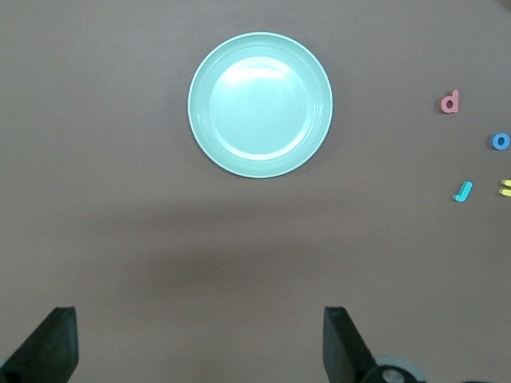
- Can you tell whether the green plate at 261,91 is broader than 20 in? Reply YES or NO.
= NO
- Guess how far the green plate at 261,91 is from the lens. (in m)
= 0.588
